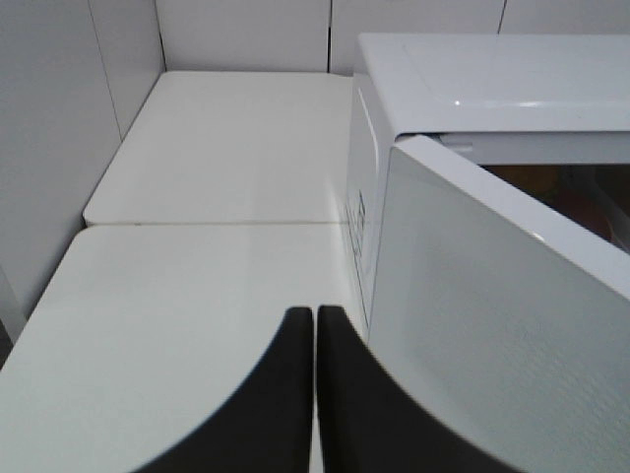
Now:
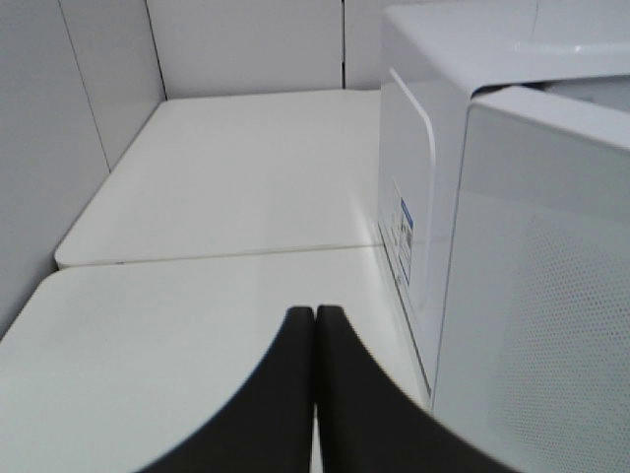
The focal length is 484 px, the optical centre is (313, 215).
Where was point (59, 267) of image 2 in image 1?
[88, 224]
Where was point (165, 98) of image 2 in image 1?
[165, 68]
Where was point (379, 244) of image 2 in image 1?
[345, 222]
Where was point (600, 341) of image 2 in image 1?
[456, 296]
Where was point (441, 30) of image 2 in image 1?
[393, 71]
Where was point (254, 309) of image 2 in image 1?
[245, 265]
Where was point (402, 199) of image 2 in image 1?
[360, 191]
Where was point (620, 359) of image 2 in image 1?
[464, 306]
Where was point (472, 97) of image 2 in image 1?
[396, 139]
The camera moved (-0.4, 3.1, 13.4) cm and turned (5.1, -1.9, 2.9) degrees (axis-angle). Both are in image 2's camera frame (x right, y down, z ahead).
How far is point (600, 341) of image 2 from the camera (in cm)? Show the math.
Same point in image 1: (456, 296)
Lens distortion: small
Without the rotation = (456, 296) rotated by (-5.1, 1.9, -2.9) degrees = (482, 334)
Parallax in x = 482 - 600 = -118 px
Pixels from centre = 482 - 313 = 169 px
Depth = (focal length * move right - pixels from centre * move ahead) / parallax = (484 * (-0.4) - 169 * 13.4) / (-118) = (-193.6 - 2264.6) / (-118) = -2458.2 / (-118) = 20.8 cm
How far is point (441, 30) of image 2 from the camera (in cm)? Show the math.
Same point in image 1: (393, 71)
Lens distortion: small
Without the rotation = (393, 71) rotated by (-5.1, 1.9, -2.9) degrees = (401, 112)
Parallax in y = 112 - 30 = 82 px
Pixels from centre = 112 - 215 = -103 px
Depth = (focal length * move down - pixels from centre * move ahead) / parallax = (484 * 3.1 - (-103) * 13.4) / 82 = (1500.4 - (-1380.2)) / 82 = 2880.6 / 82 = 35.1 cm
